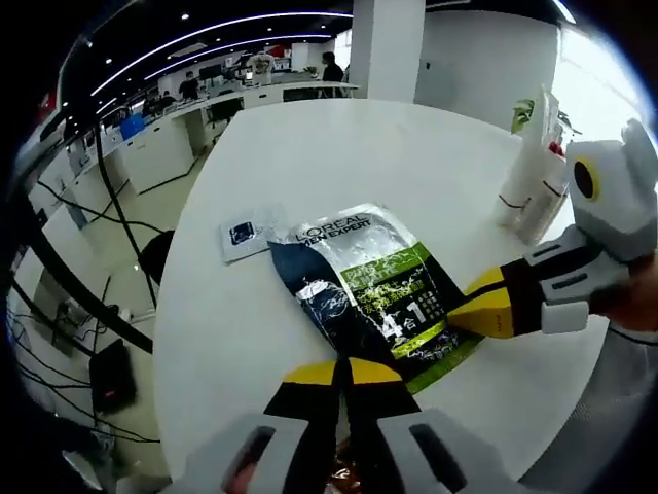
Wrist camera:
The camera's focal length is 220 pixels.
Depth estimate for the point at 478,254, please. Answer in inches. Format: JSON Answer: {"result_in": 7.2}
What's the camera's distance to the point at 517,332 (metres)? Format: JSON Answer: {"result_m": 0.087}
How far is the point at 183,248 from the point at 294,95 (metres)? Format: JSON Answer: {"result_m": 3.000}
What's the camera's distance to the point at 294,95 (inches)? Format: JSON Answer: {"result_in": 87.1}
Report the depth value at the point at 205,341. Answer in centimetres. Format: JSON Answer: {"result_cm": 12.3}
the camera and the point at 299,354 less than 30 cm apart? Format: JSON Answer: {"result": true}
